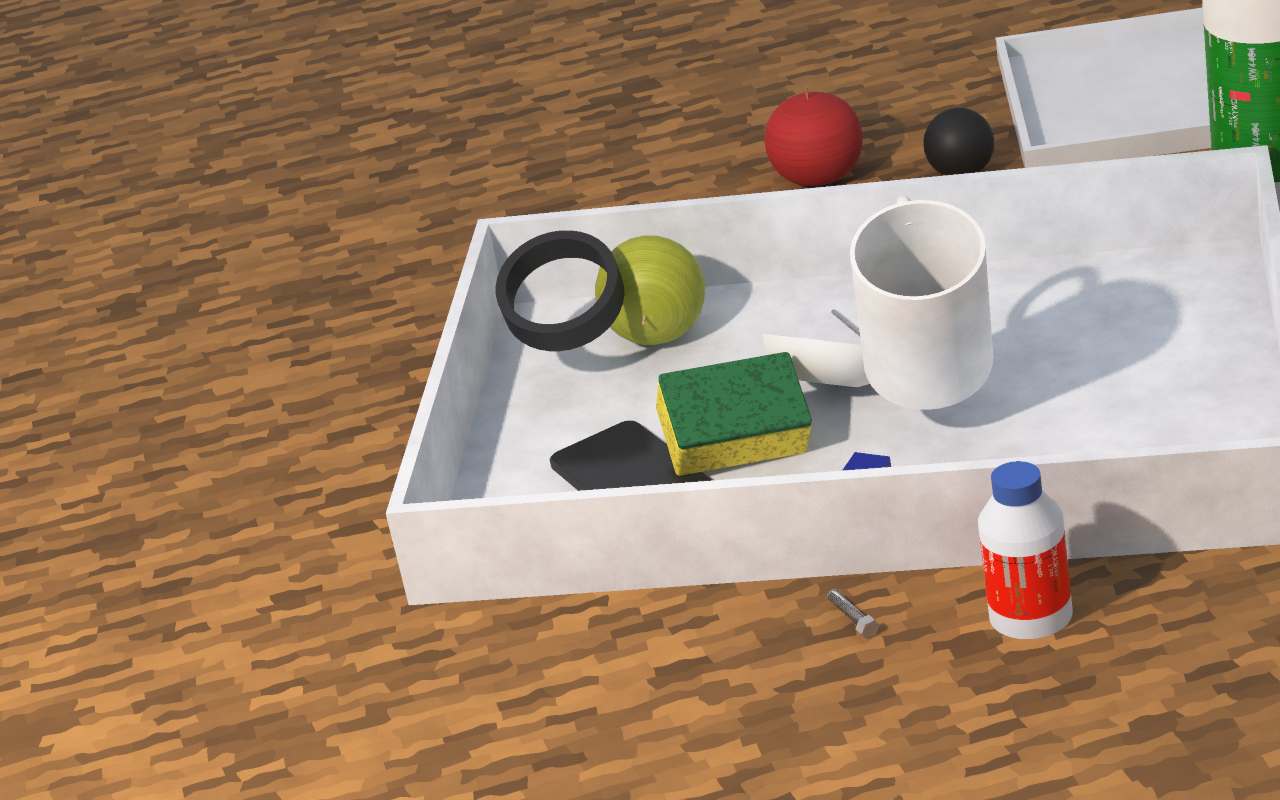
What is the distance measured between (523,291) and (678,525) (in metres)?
0.426

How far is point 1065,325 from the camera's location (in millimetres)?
2048

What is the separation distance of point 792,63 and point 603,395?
551mm

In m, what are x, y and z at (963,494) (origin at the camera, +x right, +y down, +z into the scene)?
(0.206, 0.060, 1.792)

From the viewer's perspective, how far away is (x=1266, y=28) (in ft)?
6.677

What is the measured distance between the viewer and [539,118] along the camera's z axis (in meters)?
2.493

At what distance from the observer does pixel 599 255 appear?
206.2 cm

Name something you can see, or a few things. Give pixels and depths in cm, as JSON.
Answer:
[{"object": "bowl", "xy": [821, 360], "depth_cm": 196.1}, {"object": "ball", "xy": [958, 142], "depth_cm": 223.4}]

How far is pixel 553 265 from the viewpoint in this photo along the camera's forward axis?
218.6cm

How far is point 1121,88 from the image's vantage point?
2353 millimetres

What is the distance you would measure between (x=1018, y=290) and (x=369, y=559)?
531mm

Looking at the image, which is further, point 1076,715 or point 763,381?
point 763,381

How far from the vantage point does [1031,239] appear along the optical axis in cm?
213.0

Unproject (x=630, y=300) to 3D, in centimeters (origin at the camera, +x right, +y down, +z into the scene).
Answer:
(-0.7, -7.3, 207.1)

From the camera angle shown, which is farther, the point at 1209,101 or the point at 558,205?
the point at 558,205

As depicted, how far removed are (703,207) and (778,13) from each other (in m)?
0.508

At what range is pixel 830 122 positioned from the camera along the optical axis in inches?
88.76

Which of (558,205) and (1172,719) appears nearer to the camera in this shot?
(1172,719)
